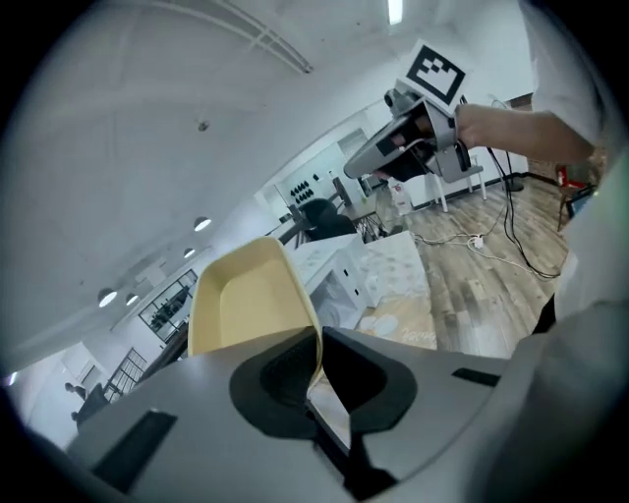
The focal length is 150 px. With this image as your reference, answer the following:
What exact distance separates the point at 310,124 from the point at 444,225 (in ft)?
10.133

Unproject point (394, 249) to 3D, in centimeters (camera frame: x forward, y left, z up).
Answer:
(72.7, -40.5, 2.1)

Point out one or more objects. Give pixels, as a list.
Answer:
- pale yellow plastic container (250,301)

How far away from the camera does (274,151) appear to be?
3002 millimetres

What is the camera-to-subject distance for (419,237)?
1.996 metres

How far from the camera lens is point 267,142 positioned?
290.1cm

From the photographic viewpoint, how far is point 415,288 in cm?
46.0

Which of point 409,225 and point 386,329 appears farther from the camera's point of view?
point 409,225

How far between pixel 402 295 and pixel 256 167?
4.145 metres

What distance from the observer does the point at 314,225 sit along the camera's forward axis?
1.043 meters

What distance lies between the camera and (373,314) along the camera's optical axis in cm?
46.8

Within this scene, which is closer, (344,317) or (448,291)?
(344,317)

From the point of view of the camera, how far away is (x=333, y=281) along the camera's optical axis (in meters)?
0.445

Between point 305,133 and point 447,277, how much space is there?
11.291ft

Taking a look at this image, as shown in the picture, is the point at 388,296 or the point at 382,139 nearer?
the point at 382,139

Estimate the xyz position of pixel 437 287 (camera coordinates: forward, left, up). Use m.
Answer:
(1.201, -1.177, -0.336)

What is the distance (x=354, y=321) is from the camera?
1.530 feet

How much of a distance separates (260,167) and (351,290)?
3.977m
